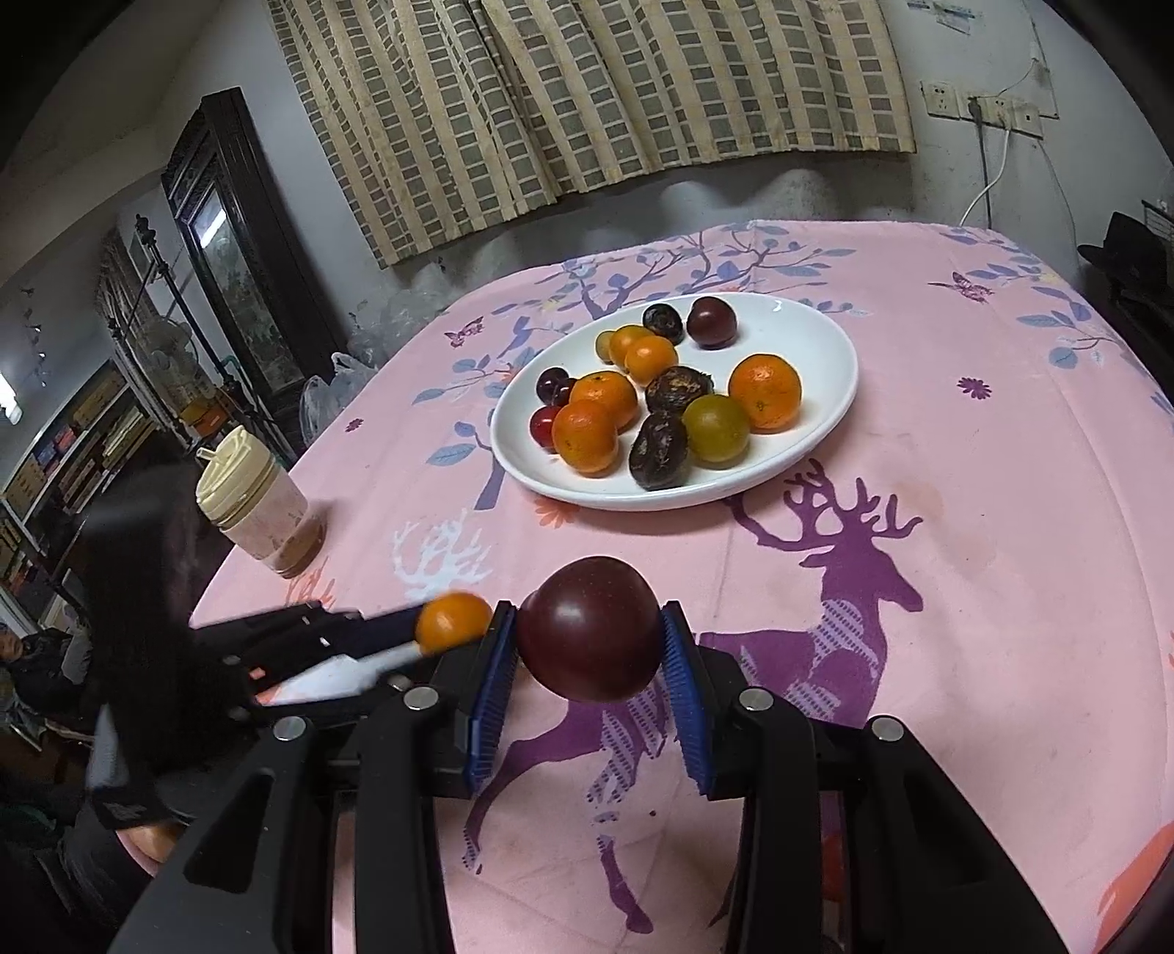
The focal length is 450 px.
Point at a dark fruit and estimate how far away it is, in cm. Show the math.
Location: (588, 627)
Edges: (542, 684), (647, 584)
Span in the image = √((647 - 542)² + (684 - 584)²) = 145 px
Physical span ≈ 3.7 cm
Depth = focal length × physical span / span in the image = 450 × 3.7 / 145 = 11.5 cm
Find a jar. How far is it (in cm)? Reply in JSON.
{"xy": [246, 492], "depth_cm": 27.5}
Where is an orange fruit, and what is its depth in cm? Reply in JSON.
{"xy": [768, 389], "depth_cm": 22.5}
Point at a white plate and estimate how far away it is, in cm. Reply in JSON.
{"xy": [772, 326], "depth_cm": 31.6}
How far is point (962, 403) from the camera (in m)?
0.209
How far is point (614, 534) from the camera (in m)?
0.243
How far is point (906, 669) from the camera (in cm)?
13.7
